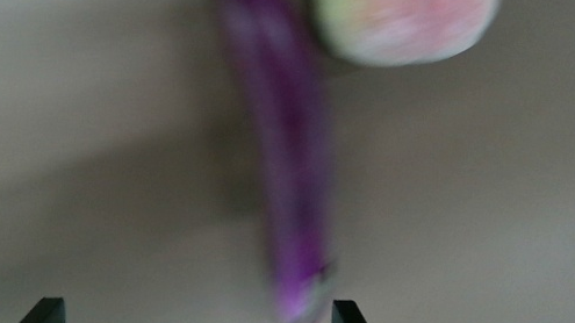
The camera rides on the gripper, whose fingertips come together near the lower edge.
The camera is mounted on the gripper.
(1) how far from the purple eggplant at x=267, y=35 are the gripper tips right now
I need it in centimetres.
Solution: 12.4 centimetres in a straight line.
